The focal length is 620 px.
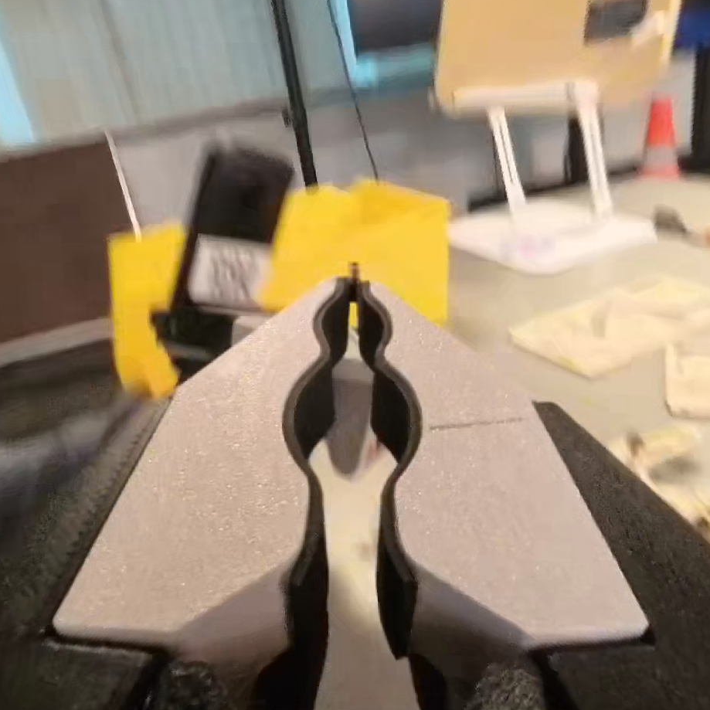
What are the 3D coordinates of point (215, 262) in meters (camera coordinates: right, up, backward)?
(-0.069, 0.047, -0.309)

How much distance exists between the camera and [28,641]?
0.065 metres

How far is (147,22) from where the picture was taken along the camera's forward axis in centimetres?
262.8

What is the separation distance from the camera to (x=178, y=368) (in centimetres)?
30.5

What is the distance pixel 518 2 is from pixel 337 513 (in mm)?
597

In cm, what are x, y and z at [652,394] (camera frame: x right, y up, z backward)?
(19.0, -2.4, -39.9)

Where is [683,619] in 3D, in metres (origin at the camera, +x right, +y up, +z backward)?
(0.034, -0.028, -0.066)

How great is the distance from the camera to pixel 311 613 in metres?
0.287

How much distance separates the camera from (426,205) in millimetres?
559

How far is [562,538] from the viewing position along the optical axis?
0.246 ft

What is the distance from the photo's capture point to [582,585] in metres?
0.070

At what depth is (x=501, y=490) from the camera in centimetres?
8.1

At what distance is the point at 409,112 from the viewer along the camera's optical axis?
117.18 inches
